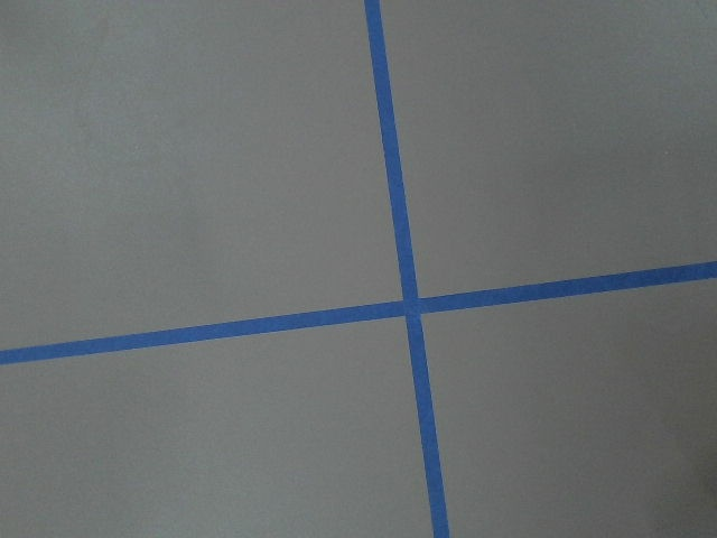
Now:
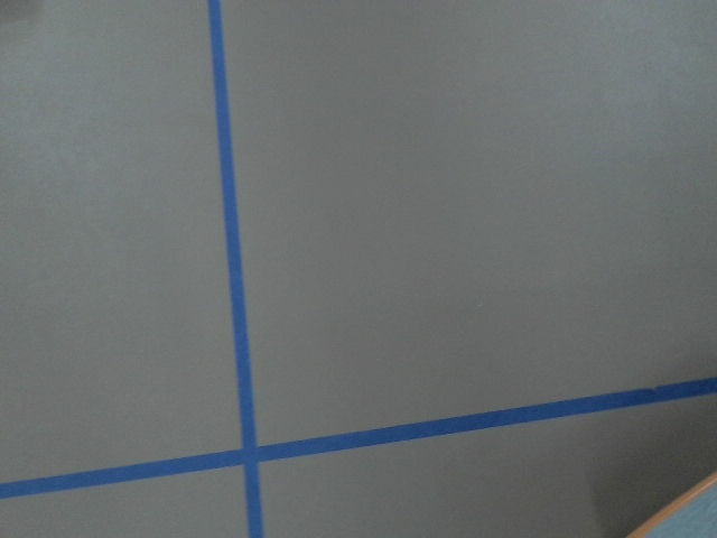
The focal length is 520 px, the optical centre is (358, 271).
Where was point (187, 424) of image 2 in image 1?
[345, 276]
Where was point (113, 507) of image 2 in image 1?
[274, 357]
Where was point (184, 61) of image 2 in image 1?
out of view
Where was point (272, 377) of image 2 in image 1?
[432, 228]
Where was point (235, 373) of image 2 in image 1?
[393, 224]
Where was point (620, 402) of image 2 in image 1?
out of view
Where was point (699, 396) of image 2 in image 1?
out of view
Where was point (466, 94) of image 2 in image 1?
out of view
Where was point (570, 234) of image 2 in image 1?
out of view
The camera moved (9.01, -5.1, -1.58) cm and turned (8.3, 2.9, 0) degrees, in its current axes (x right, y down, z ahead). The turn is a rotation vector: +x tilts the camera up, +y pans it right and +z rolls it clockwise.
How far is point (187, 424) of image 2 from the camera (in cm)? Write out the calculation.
Match in image 1: (345, 276)
Lens distortion: small
Without the rotation = (345, 276) rotated by (-8.3, -2.9, 0) degrees = (318, 352)
Shift in x = 318 - 187 = 131 px
Pixels from centre = 318 - 358 = -40 px
Depth = (focal length * move right - pixels from centre * move ahead) / shift = (520 * 9.01 - (-40) * (-1.58)) / 131 = (4685.2 - 63.2) / 131 = 4622 / 131 = 35.3 cm
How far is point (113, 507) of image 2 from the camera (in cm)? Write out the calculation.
Match in image 1: (274, 357)
Lens distortion: small
Without the rotation = (274, 357) rotated by (-8.3, -2.9, 0) degrees = (243, 438)
Shift in x = 243 - 113 = 130 px
Pixels from centre = 243 - 358 = -115 px
Depth = (focal length * move right - pixels from centre * move ahead) / shift = (520 * 9.01 - (-115) * (-1.58)) / 130 = (4685.2 - 181.7) / 130 = 4503.5 / 130 = 34.6 cm
